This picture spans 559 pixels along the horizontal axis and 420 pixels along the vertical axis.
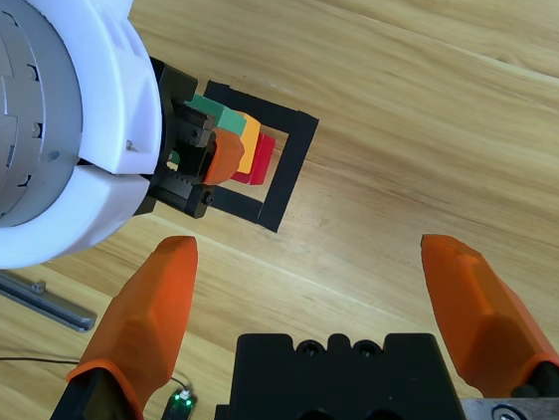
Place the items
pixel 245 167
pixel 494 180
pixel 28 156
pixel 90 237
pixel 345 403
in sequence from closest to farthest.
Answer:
pixel 345 403 → pixel 28 156 → pixel 90 237 → pixel 245 167 → pixel 494 180

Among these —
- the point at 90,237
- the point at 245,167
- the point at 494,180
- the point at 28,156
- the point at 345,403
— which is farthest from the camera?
the point at 494,180

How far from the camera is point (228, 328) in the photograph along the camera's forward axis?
355 mm

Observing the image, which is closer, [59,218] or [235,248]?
[59,218]

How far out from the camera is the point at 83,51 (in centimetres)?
10.2

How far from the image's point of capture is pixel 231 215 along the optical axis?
34.8cm

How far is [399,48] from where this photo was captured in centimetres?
31.0

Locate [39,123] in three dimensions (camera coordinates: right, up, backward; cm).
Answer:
(-5.7, 2.0, -9.6)

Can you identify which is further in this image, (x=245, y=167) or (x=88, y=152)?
(x=245, y=167)

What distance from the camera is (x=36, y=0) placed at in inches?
4.08

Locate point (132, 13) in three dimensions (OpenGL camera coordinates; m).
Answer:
(-0.129, 0.173, -0.354)

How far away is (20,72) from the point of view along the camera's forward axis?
9.1 cm

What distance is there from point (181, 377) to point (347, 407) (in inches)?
13.52

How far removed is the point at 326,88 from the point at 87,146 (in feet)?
0.82

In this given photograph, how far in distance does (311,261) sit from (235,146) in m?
0.15

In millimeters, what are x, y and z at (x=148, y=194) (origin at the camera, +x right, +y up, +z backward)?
(-58, 7, -175)

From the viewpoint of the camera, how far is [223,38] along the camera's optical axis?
0.34m

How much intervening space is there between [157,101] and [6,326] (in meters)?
0.41

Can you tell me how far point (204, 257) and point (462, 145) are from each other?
0.780 feet

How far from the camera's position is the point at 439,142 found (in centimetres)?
30.8

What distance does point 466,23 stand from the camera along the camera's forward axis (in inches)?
11.75

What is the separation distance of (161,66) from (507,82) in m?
0.27

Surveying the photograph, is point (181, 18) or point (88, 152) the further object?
point (181, 18)
